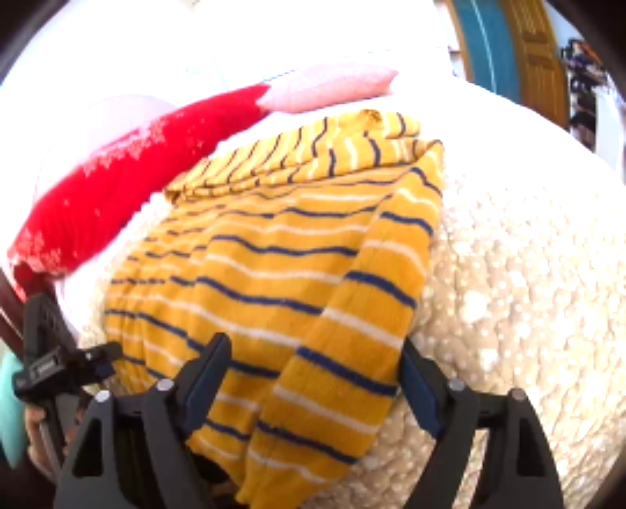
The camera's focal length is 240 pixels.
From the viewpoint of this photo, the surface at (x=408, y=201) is 13.1 cm away.
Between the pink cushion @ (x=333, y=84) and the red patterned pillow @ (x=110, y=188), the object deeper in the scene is the pink cushion.
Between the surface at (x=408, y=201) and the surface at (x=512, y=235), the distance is 7.8 cm.
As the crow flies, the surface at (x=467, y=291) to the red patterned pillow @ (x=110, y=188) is 69.7 cm.
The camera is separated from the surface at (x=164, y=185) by 54.9 cm.
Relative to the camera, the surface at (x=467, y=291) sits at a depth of 10.8 cm.
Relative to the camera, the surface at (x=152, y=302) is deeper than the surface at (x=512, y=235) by 5.5 cm.
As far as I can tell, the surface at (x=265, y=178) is 25.2 cm from the camera.
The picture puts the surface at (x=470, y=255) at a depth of 12.0 cm.
